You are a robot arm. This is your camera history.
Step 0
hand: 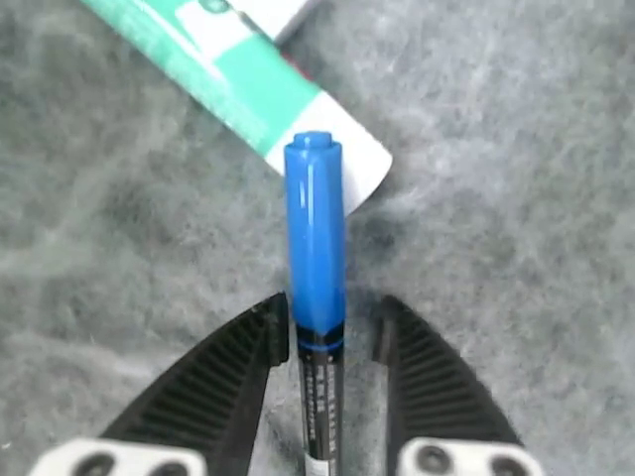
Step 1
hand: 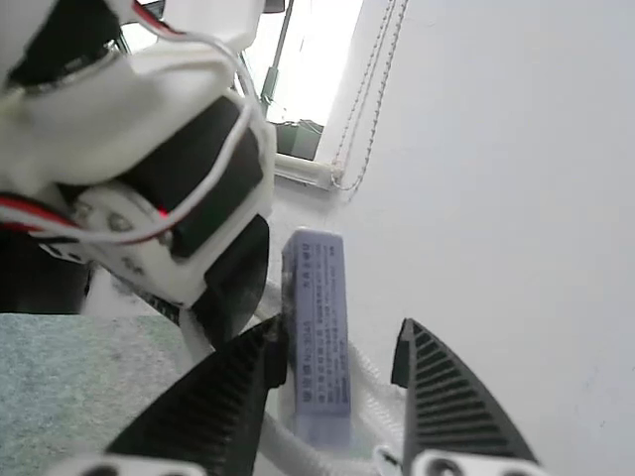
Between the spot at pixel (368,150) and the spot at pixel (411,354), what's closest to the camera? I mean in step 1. The spot at pixel (411,354), by the look of it.
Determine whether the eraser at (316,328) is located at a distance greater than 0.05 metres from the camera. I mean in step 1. Yes.
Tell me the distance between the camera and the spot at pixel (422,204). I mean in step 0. Its depth is about 0.116 metres.
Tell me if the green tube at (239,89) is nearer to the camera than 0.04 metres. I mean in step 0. No.
